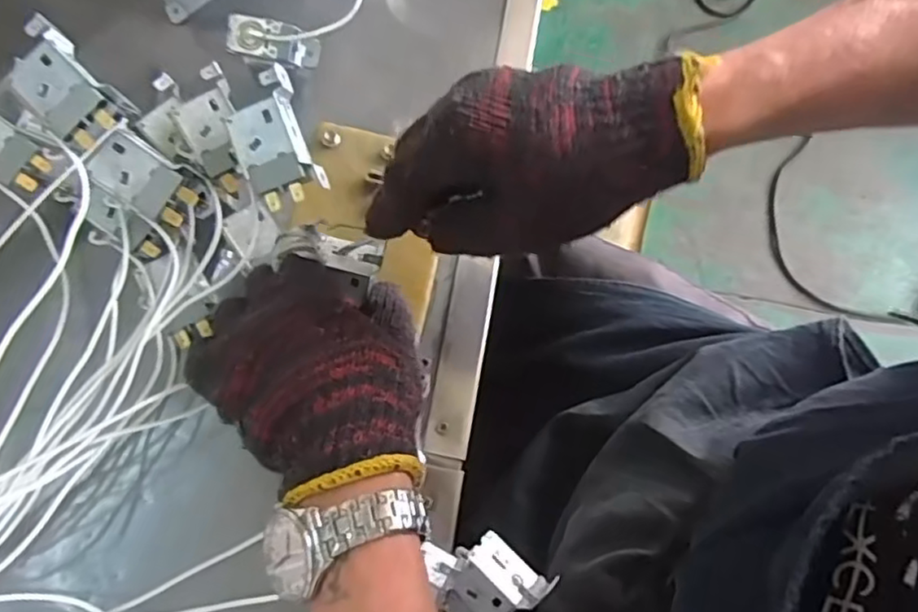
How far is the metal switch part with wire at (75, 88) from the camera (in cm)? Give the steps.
Endpoints: (32, 16), (134, 118)
Actual size ≈ 7.2 cm
Size in the image = √((134 - 32)² + (118 - 16)²) = 144 px
Focal length ≈ 650 px
Distance from the camera = focal length × actual size / size in the image = 650 × 7.2 / 144 = 32.5 cm
